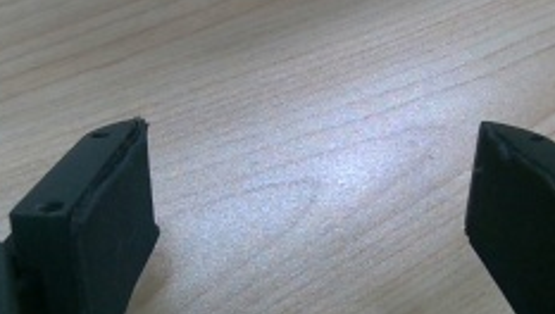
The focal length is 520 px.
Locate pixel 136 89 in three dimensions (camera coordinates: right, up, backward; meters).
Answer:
(-0.036, 0.018, -0.134)

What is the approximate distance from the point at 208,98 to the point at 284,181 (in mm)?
30

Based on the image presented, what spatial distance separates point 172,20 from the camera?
0.146 metres

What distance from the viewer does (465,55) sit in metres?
0.154

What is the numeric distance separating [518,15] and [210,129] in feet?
0.347

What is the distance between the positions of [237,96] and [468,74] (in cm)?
6.8

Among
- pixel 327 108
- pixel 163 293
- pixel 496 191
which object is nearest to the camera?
pixel 496 191

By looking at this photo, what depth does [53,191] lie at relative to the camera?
7.3cm

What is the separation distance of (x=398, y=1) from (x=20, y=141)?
11.5cm

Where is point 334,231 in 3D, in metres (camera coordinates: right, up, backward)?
(0.014, -0.018, -0.123)

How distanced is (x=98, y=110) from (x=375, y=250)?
7.6 cm

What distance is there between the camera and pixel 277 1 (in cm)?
15.4

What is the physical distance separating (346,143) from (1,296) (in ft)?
0.300

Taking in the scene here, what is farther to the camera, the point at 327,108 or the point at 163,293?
the point at 327,108

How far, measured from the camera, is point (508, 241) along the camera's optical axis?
8.7cm

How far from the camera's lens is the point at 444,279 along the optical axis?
0.397ft

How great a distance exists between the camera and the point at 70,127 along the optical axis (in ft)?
0.417

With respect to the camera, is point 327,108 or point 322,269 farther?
point 327,108

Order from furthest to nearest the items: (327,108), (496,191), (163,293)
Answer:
(327,108), (163,293), (496,191)

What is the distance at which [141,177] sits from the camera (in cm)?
9.3

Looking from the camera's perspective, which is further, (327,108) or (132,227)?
(327,108)

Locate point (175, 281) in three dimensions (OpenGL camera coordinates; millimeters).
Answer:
(-23, -28, -113)

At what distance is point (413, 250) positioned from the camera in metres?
0.123
